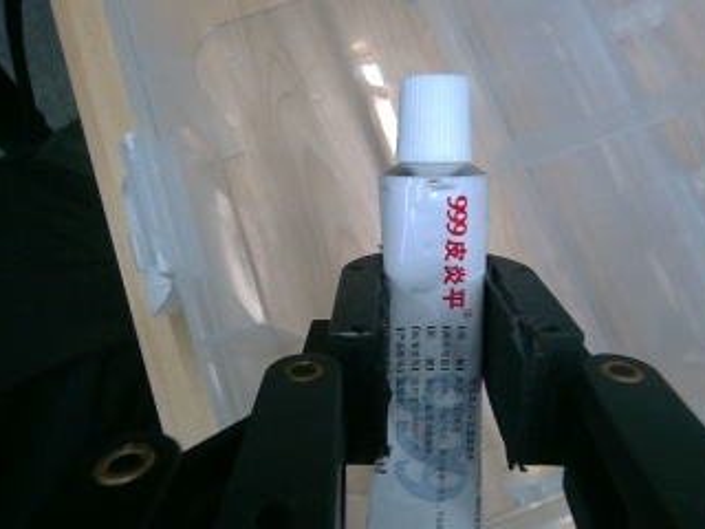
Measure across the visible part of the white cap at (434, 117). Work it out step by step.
True span ≈ 1.7 cm
Endpoints: (434, 76), (434, 162)
Span in pixels = 162 - 76 = 86 px
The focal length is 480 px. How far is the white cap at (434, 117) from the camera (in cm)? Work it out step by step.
Distance from the camera = focal length · true span / span in pixels = 480 · 1.7 / 86 = 9.5 cm
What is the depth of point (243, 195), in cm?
28.8
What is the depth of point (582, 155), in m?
0.292
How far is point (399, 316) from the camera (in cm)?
9.1
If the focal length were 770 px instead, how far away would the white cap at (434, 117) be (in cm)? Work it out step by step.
Distance from the camera = focal length · true span / span in pixels = 770 · 1.7 / 86 = 15.2 cm
